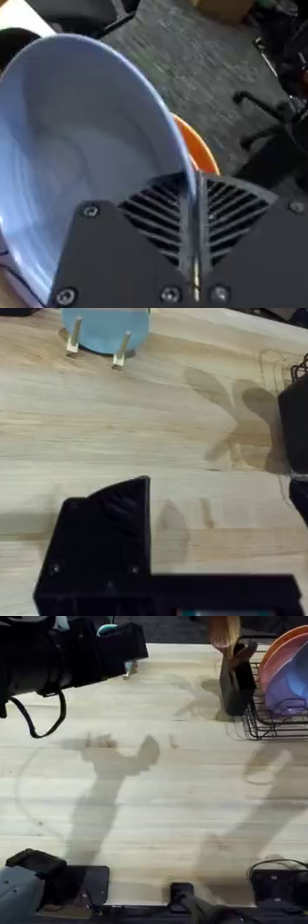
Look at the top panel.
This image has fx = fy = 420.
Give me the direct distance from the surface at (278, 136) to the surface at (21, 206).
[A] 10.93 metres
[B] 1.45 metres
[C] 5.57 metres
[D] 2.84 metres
B
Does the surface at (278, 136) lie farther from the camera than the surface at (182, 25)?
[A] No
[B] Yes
A
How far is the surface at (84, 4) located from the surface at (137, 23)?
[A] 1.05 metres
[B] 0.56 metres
A
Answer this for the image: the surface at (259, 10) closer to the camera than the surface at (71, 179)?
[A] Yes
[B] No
B
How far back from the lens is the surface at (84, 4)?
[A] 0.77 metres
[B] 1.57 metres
B
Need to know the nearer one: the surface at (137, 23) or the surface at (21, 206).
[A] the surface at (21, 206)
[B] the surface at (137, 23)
A
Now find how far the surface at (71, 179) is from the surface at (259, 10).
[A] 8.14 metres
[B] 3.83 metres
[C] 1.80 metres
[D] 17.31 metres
B
